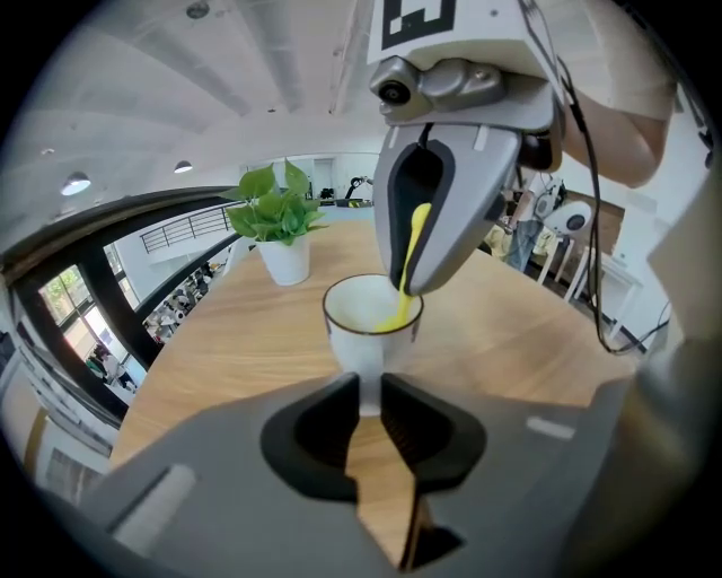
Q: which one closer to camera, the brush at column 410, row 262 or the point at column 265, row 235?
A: the brush at column 410, row 262
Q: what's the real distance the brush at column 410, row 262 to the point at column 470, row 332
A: 7.5 in
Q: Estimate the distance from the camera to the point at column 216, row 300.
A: 11.3 in
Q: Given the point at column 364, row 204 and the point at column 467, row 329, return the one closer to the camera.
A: the point at column 467, row 329
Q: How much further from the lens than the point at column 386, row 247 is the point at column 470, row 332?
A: 4.1 in
